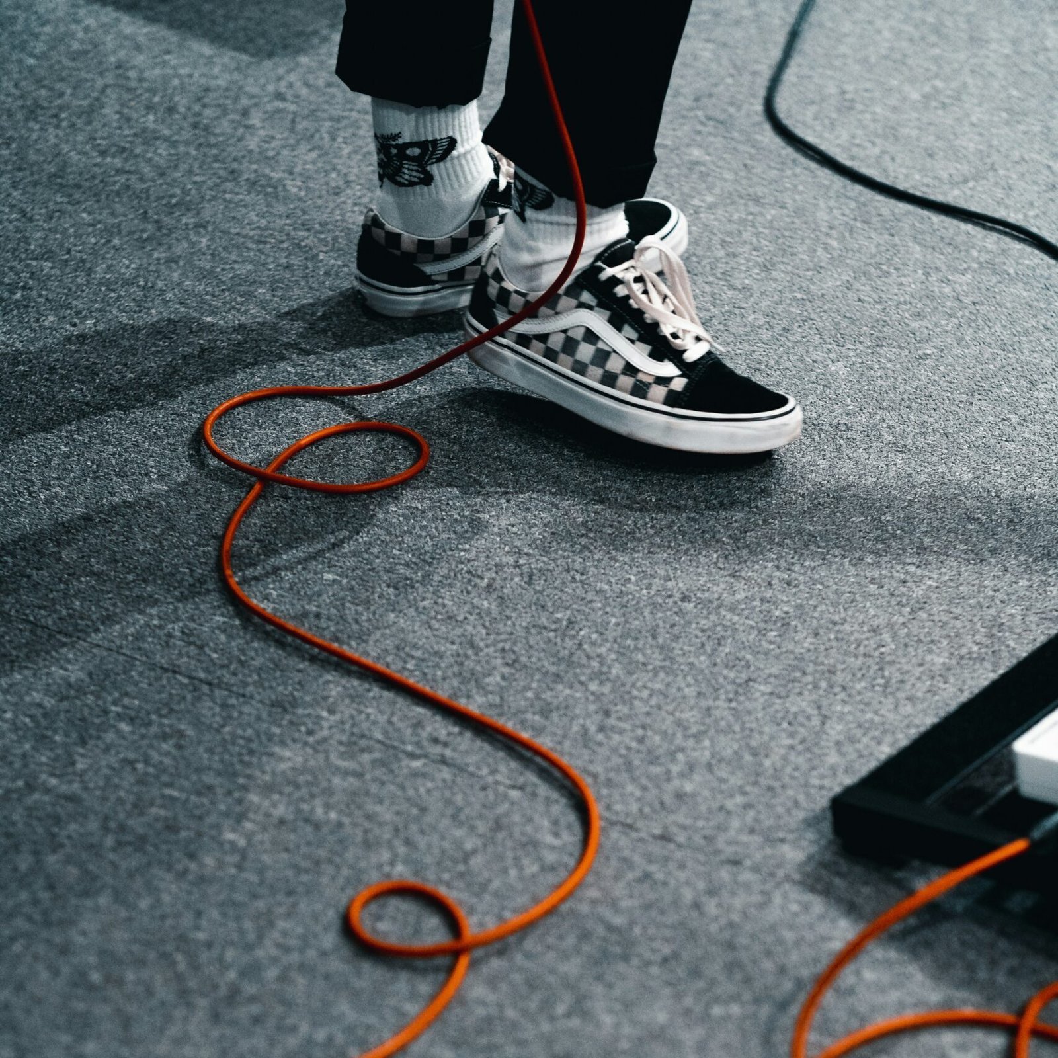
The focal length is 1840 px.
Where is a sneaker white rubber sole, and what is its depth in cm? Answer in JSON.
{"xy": [635, 408], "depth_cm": 135.1}
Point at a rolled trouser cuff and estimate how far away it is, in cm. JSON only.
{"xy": [410, 68], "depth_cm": 139.7}
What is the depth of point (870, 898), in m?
1.06
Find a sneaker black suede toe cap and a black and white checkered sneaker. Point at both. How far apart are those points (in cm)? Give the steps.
Sneaker black suede toe cap: pixel (727, 391), depth ≈ 134.2 cm
Black and white checkered sneaker: pixel (631, 354), depth ≈ 135.7 cm
Offset in the image plane ≈ 7.5 cm
Depth offset = 135.7 − 134.2 = 1.5 cm
Distance = √(offset in the image plane² + depth offset²) = √(7.5² + 1.5²) = 7.6 cm
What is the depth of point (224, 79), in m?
1.93
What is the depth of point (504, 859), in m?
1.08
